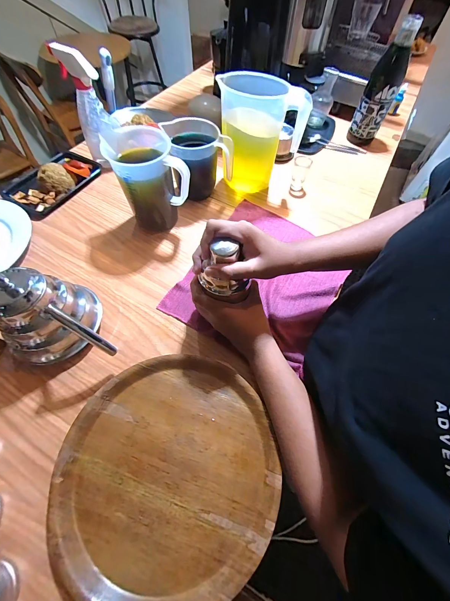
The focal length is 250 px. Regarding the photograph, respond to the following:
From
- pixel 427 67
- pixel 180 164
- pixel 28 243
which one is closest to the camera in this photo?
pixel 180 164

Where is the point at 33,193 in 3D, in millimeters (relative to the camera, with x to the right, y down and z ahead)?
(-447, -250, 596)

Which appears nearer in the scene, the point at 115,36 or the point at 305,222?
the point at 305,222

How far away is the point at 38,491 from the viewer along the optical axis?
0.340 m

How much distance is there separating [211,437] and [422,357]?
0.968 ft

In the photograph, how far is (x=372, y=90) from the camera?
0.633 meters

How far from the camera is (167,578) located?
0.294m

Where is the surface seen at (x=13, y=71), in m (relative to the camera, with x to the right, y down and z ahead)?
(-1.282, -1.396, 1.546)

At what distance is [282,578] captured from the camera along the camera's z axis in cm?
104.3

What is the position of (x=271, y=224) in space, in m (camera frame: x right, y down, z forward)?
(0.112, -0.180, 0.574)

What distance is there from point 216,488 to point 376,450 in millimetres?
235

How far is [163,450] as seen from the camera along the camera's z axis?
13.96 inches

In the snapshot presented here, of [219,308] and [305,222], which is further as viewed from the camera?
[305,222]

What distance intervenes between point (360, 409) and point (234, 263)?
0.210 metres

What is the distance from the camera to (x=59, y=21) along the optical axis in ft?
5.681

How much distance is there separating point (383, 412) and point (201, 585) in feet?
0.988

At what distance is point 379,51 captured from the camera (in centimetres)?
81.8

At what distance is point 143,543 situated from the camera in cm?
30.8

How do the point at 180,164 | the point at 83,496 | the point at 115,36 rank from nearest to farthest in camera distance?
the point at 83,496
the point at 180,164
the point at 115,36

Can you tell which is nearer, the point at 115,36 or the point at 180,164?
the point at 180,164

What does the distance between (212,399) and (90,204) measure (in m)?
0.527

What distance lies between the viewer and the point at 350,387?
0.245 meters

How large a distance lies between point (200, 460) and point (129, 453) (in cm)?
10.0
